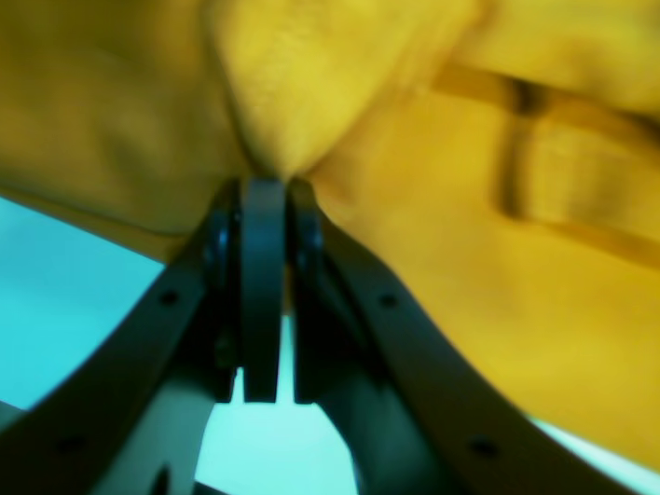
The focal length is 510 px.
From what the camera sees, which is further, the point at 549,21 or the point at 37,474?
the point at 549,21

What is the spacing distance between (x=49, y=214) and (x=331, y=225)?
9.1 centimetres

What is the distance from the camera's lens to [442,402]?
0.211 feet

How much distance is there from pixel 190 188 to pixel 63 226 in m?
0.042

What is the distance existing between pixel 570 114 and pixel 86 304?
14.5cm

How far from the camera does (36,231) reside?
0.471 ft

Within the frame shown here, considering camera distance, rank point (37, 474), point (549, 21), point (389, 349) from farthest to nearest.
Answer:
point (549, 21) > point (389, 349) > point (37, 474)

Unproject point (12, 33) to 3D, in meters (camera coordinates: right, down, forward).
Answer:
(-0.086, -0.058, 0.131)

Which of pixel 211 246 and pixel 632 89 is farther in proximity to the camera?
pixel 632 89

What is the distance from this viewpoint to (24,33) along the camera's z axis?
131mm

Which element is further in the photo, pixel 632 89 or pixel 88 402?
pixel 632 89

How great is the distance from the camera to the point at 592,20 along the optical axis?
0.135m

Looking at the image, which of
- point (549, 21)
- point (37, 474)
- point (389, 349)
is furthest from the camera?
point (549, 21)

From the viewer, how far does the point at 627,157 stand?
14.5 centimetres

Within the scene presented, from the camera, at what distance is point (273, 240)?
9.4cm

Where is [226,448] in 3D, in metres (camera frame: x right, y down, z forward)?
(-0.033, 0.063, 0.155)

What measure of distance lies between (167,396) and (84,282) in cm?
9.5

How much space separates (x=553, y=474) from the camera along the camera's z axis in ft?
0.183

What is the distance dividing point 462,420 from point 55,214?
0.424ft

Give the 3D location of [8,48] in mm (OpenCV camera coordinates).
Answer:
(-87, -54, 132)

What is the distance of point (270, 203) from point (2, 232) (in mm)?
96

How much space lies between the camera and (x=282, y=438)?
154mm

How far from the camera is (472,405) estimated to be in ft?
0.212
